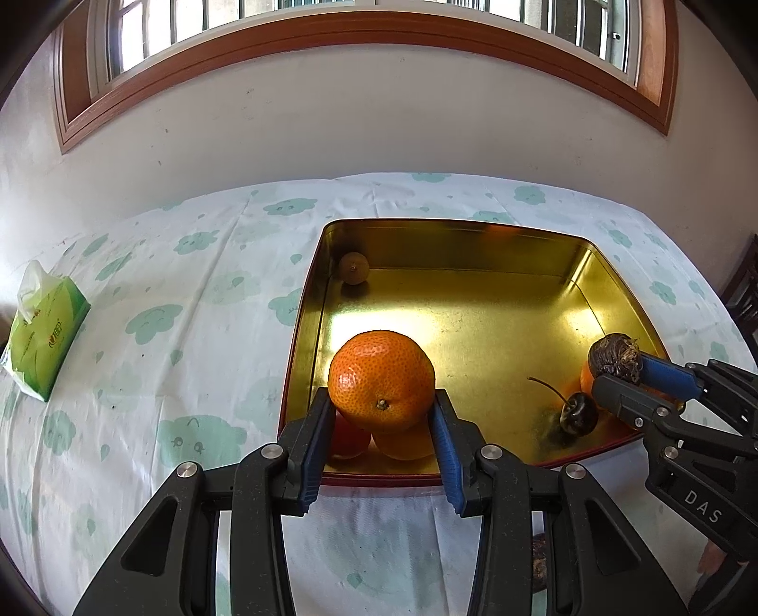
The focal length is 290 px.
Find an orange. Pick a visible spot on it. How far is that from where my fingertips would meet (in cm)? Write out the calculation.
Where the fingertips would meet: pixel (380, 396), depth ≈ 13.1 cm
Orange: pixel (380, 381), depth ≈ 9.8 cm
Ahead = object depth - fingertip depth = 9.8 - 13.1 = -3.3 cm
Right of the fingertips ≈ 0.0 cm
Down from the fingertips ≈ -1.4 cm
Total distance = √(ahead² + right² + down²) = √((-3.3)² + 0.0² + (-1.4)²) = 3.6 cm
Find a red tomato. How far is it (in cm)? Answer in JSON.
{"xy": [351, 441], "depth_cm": 12.6}
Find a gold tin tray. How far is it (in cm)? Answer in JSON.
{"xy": [501, 304], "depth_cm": 22.0}
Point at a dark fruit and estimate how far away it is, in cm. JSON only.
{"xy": [580, 413], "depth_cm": 13.5}
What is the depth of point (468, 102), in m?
0.40
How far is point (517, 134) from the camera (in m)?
0.44
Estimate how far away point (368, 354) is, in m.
0.10
